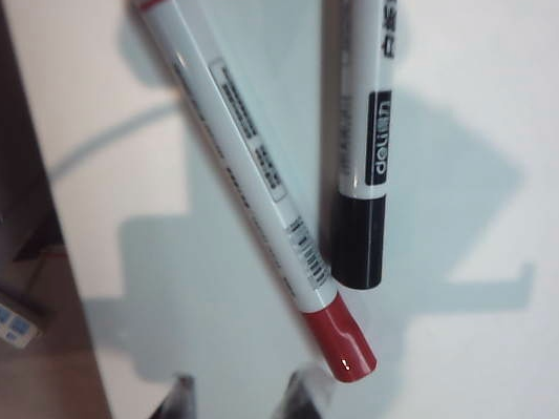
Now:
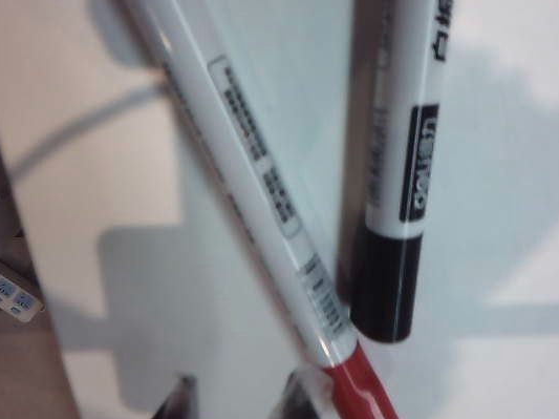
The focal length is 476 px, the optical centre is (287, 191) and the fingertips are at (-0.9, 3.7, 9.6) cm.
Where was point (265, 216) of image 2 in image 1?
[257, 183]
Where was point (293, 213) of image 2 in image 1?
[279, 182]
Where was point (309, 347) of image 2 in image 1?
[298, 295]
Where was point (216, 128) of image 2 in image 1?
[216, 113]
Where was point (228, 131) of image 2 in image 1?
[225, 116]
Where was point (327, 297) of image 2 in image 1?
[311, 252]
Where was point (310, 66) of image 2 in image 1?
[289, 66]
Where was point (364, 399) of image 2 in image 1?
[346, 339]
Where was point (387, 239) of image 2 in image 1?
[357, 200]
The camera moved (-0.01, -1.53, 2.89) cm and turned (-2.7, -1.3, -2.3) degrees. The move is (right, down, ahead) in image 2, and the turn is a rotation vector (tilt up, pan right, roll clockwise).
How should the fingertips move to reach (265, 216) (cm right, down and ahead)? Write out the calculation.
In image 1: (257, 183)
Lens distortion: small
Corrected for the turn = (257, 183) rotated by (2.7, 1.3, 2.3) degrees = (269, 160)
Disparity in y = 160 − 216 = -56 px
Pixels from centre = 160 − 191 = -31 px
Depth = (focal length × move down − pixels from centre × move ahead) ÷ disparity = (476 × (-1.53) − (-31) × 2.89) ÷ (-56) = (-728.28 − (-89.59)) ÷ (-56) = -638.69 ÷ (-56) = 11.4 cm
Right of the camera = (x − centre x) × depth ÷ focal length = (265 − 287) × 11.4 ÷ 476 = -0.5 cm
Down from the camera = (y − centre y) × depth ÷ focal length = (216 − 191) × 11.4 ÷ 476 = 0.6 cm
Offset = (right, down, depth) − fingertips = (-0.5, 0.6, 11.4) − (-0.9, 3.7, 9.6) = (0.4, -3.1, 1.8) cm
Between the fingers? no
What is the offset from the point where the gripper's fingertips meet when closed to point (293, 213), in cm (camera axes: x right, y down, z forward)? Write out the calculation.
In image 1: (279, 182)
Lens distortion: small
Corrected for the turn = (279, 182) rotated by (2.7, 1.3, 2.3) degrees = (291, 159)
Disparity in y = 159 − 213 = -54 px
Pixels from centre = 159 − 191 = -32 px
Depth = (focal length × move down − pixels from centre × move ahead) ÷ disparity = (476 × (-1.53) − (-32) × 2.89) ÷ (-54) = (-728.28 − (-92.48)) ÷ (-54) = -635.8 ÷ (-54) = 11.8 cm
Right of the camera = (x − centre x) × depth ÷ focal length = (293 − 287) × 11.8 ÷ 476 = 0.1 cm
Down from the camera = (y − centre y) × depth ÷ focal length = (213 − 191) × 11.8 ÷ 476 = 0.5 cm
Offset = (right, down, depth) − fingertips = (0.1, 0.5, 11.8) − (-0.9, 3.7, 9.6) = (1.0, -3.2, 2.2) cm
Between the fingers? no
